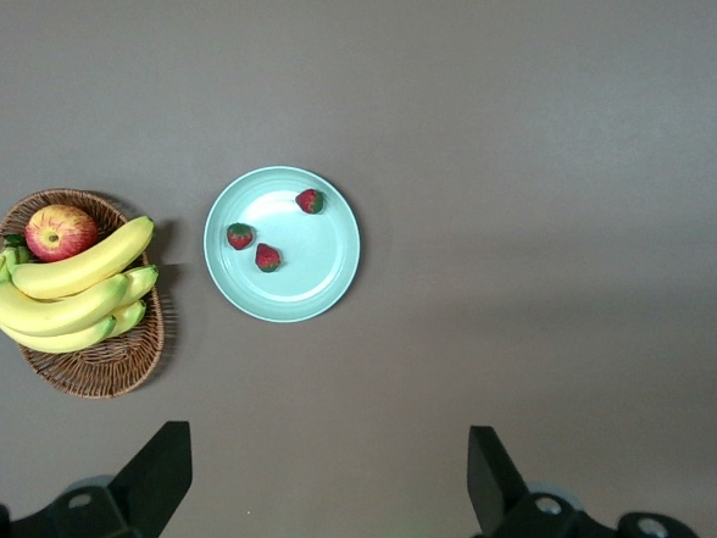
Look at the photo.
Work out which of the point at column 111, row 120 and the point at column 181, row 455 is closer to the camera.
the point at column 181, row 455

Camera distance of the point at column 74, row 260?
55.2 centimeters

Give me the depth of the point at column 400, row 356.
64.3 centimeters

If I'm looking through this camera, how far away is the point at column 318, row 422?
66.1 centimeters

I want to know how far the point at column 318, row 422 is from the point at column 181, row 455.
54.2 centimeters

